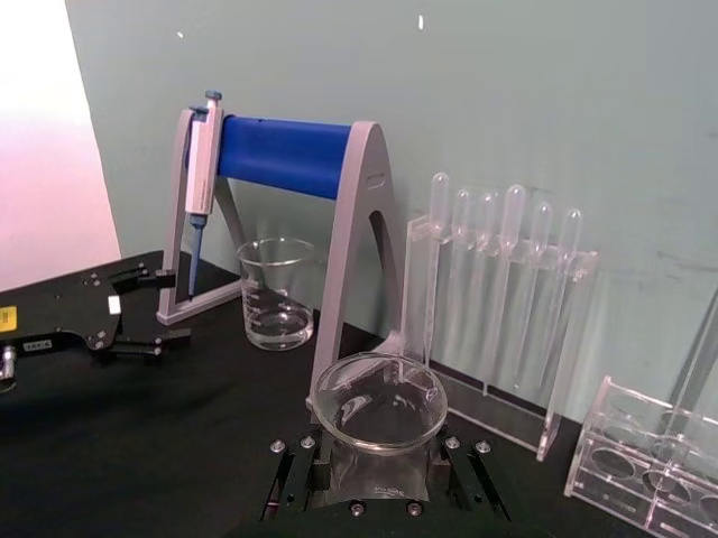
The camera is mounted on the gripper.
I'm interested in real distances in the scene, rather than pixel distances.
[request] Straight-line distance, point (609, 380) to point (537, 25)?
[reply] roughly 12.1 in
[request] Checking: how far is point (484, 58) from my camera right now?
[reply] roughly 15.2 in
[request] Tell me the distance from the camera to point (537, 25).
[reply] roughly 13.8 in
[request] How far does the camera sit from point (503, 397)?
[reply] roughly 18.2 in
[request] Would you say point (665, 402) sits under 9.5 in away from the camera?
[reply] no
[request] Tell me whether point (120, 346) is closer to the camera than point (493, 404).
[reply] yes
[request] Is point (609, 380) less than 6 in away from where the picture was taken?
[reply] no
